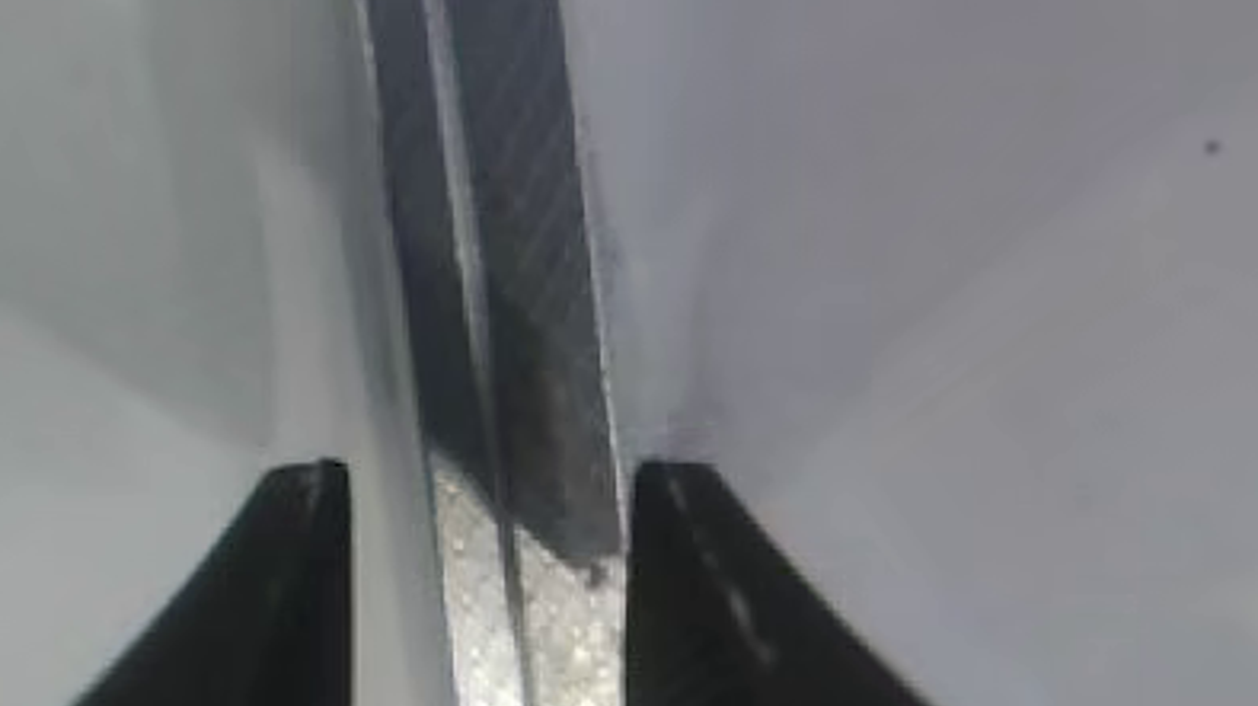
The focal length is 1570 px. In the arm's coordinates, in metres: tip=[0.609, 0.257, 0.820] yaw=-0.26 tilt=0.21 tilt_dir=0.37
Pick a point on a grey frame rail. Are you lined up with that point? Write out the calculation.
Grey frame rail: pixel (464, 91)
Going straight down, the gripper lands at: (466, 504)
Error right in the image ≈ 0.000 m
Error up in the image ≈ 0.036 m
Image right, in the arm's axes = (cos(yaw), sin(yaw)) = (cos(-0.26), sin(-0.26)) = (0.966, -0.257)
Image up, in the arm's axes = (-sin(yaw), cos(yaw)) = (0.257, 0.966)
Move = error right × image right + error up × image up = 0.000 × (0.966, -0.257) + 0.036 × (0.257, 0.966) = (0.009, 0.035) m
New position = tip + move = (0.609, 0.257) + (0.009, 0.035) = (0.618, 0.292) m
Length of the move = √(0.009² + 0.035²) = 0.036 m
Lined up (within 0.02 m)? 0.036 ≥ 0.02, so no
